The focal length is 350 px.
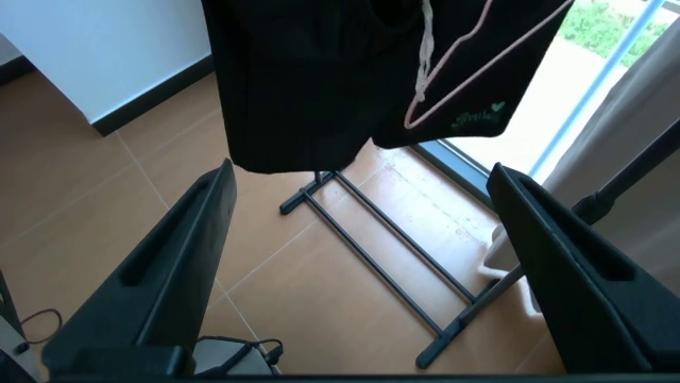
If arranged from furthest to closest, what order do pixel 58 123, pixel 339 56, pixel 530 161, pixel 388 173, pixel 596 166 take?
pixel 58 123
pixel 388 173
pixel 530 161
pixel 596 166
pixel 339 56

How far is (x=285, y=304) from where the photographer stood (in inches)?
46.83

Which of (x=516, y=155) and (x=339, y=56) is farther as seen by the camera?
(x=516, y=155)

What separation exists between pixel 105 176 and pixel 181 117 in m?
0.428

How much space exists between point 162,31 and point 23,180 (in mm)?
932

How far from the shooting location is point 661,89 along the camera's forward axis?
0.497 metres

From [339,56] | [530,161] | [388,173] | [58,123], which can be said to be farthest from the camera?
[58,123]

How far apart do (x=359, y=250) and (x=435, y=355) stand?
418 mm

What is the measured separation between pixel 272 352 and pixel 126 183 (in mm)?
1060

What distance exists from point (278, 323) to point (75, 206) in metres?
1.045

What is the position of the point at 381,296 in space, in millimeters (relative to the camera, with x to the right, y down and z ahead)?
(155, 362, 1177)

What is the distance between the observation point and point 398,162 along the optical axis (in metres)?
1.417

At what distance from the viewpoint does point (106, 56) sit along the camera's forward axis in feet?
4.902

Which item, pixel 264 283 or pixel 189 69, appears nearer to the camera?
pixel 264 283

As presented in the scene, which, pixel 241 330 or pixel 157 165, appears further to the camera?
pixel 157 165

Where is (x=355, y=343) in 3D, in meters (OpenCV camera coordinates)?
(0.061, 0.496, 1.114)

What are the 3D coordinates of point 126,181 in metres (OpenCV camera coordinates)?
(-0.930, -0.041, 1.509)

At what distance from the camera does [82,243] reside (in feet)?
4.489

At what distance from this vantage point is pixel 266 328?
115.5 cm

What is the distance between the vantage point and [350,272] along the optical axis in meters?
1.226

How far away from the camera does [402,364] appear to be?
1.073 metres

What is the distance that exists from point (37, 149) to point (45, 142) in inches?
1.89

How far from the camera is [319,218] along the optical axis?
134.1 centimetres
